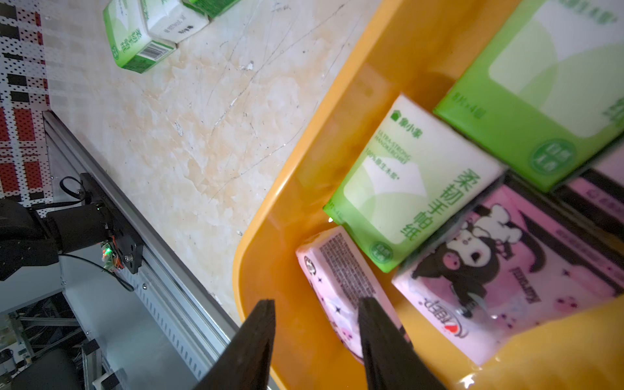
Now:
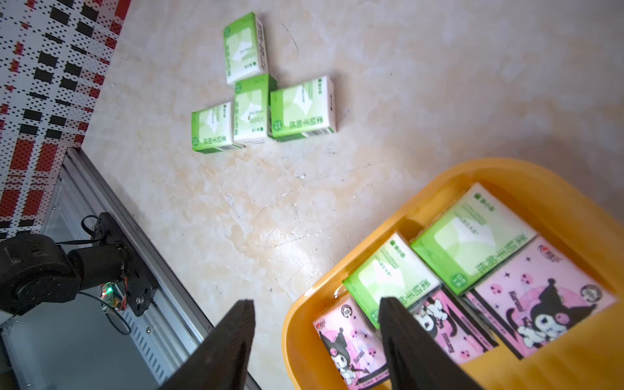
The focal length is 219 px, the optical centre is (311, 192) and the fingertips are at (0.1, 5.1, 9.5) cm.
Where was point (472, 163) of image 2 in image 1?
out of view
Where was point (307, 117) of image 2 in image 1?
out of view
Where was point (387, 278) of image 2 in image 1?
[392, 183]
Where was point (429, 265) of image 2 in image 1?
[476, 139]
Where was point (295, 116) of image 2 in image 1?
out of view
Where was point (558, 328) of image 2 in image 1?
out of view
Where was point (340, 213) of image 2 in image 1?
[306, 109]
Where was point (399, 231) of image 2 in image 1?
[408, 93]
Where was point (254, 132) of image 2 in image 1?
[164, 3]
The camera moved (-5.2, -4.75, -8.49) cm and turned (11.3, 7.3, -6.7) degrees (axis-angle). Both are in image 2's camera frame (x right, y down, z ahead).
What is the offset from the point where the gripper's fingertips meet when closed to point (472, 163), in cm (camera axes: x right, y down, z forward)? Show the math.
Match in image 1: out of view, so can't triangulate
Estimated depth ≈ 14.6 cm
Right of the camera = (x - centre x) × depth / focal length = (472 - 311) × 14.6 / 219 = 10.7 cm
Down from the camera = (y - centre y) × depth / focal length = (163 - 192) × 14.6 / 219 = -1.9 cm
Offset = (right, down, depth) - fingertips = (10.7, -1.9, 14.6) - (0.1, 5.1, 9.5) = (10.6, -7.0, 5.1) cm
Between the fingers? no
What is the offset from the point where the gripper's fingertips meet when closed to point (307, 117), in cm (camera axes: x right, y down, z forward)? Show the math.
Match in image 1: out of view, so can't triangulate
Estimated depth ≈ 23.8 cm
Right of the camera ≈ -0.4 cm
Down from the camera ≈ -7.6 cm
Offset = (right, down, depth) - fingertips = (-0.4, -7.6, 23.8) - (0.1, 5.1, 9.5) = (-0.5, -12.7, 14.3) cm
Between the fingers? no
